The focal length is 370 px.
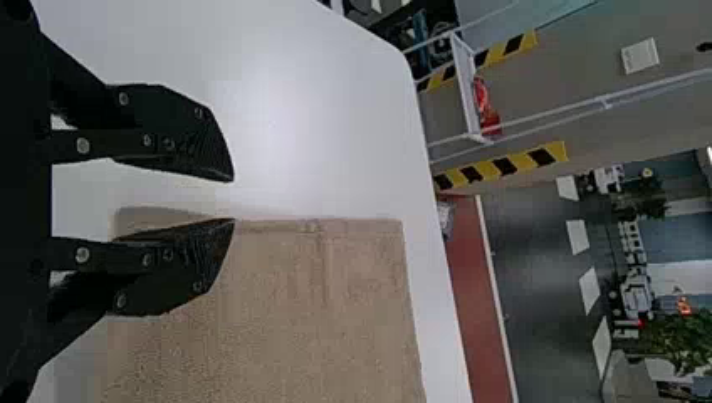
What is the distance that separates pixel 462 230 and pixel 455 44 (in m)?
1.32

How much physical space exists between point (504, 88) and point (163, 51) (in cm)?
200.8

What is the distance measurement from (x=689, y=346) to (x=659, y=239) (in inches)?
230.15

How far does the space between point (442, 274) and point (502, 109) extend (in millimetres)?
1703

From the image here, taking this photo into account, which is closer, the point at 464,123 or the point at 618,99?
the point at 618,99

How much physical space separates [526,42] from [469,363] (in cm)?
190.8

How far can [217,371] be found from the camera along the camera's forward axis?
24.9 centimetres

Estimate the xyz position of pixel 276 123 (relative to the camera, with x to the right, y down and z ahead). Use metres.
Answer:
(-0.075, -0.072, 0.344)

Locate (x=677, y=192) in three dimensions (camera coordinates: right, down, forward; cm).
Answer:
(968.7, -23.1, 1085.0)

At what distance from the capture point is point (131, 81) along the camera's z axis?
0.25 metres

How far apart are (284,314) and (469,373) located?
2.31 m

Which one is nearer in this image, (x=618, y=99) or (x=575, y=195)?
(x=618, y=99)

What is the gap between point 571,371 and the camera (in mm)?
4209

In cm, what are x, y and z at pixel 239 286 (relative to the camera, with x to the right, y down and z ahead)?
(-8.9, 6.6, 27.6)

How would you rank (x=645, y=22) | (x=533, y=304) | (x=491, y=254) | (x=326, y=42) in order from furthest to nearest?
(x=533, y=304) → (x=491, y=254) → (x=645, y=22) → (x=326, y=42)

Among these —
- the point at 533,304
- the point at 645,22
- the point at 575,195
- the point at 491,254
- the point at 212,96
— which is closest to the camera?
the point at 212,96

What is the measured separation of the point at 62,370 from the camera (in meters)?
0.19

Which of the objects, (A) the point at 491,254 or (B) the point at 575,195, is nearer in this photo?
(A) the point at 491,254

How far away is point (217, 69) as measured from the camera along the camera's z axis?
30.6 centimetres

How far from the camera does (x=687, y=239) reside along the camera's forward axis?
34.945 feet

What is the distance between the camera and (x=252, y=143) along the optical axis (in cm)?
32.0

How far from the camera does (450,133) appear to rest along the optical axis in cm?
215.0

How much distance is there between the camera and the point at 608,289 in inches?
308.21
